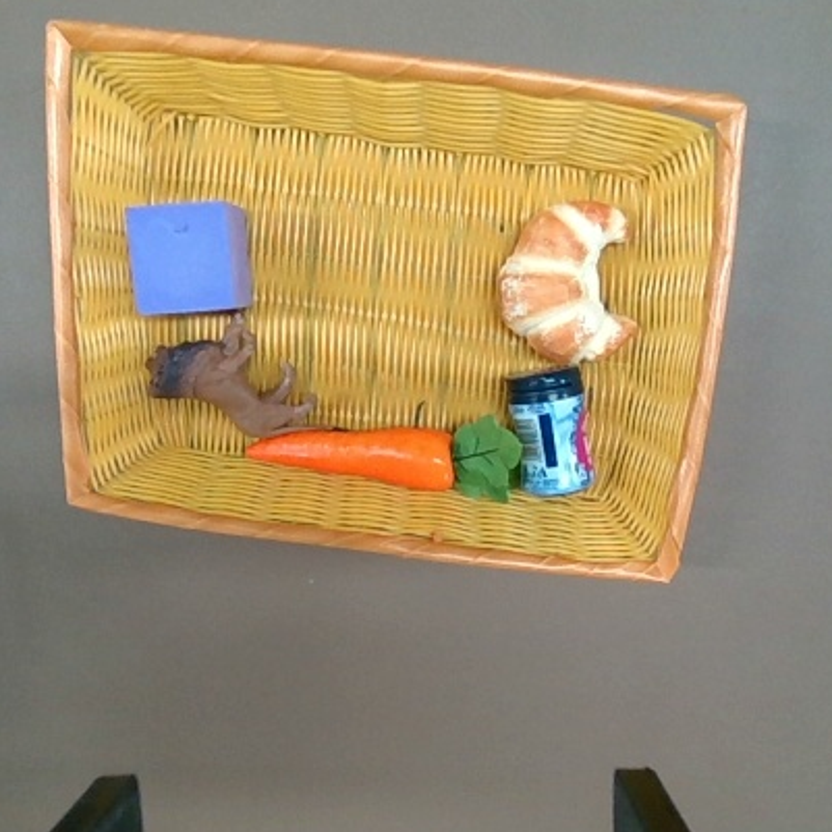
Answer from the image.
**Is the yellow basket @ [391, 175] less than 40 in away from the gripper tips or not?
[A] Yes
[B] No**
A

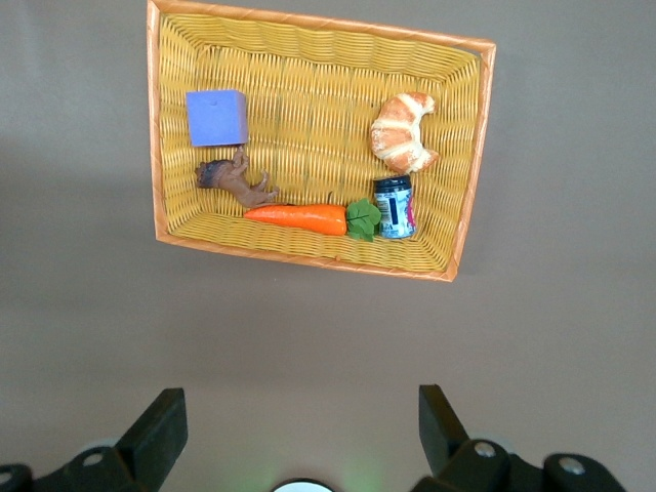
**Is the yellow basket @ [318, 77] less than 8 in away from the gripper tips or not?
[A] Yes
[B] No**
B

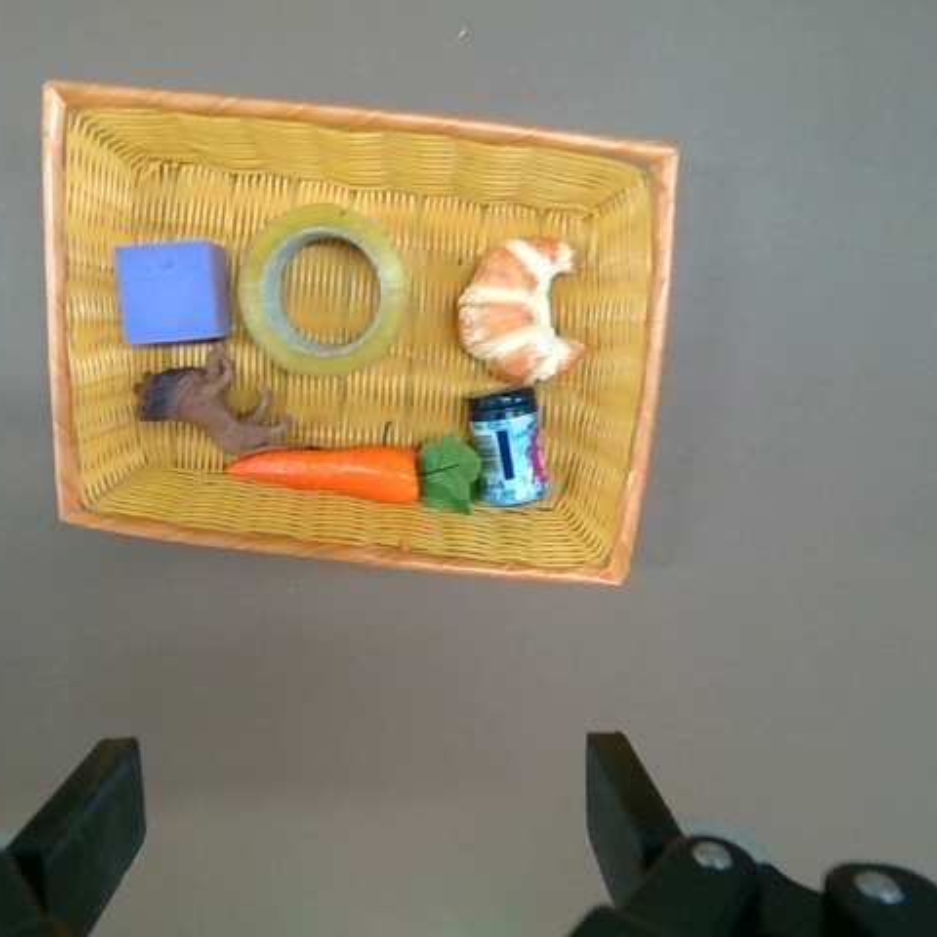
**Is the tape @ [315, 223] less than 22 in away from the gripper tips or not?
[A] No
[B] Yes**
B

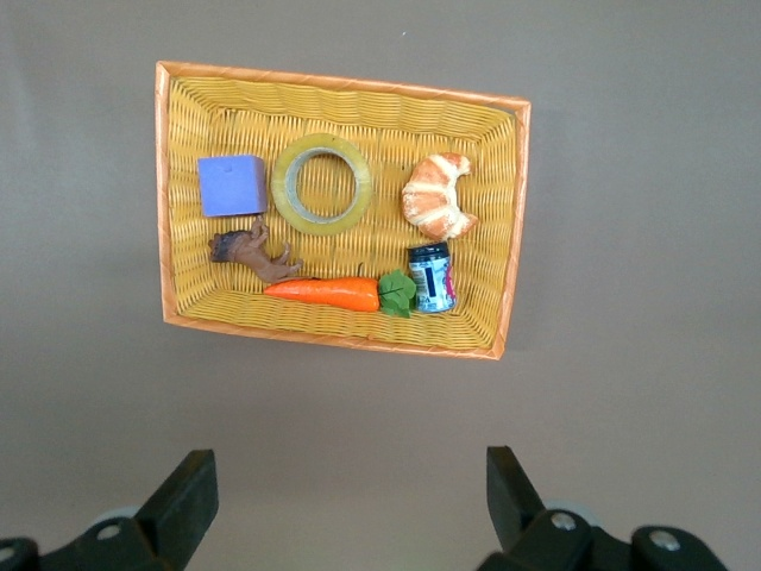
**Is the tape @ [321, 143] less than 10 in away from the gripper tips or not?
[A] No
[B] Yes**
A

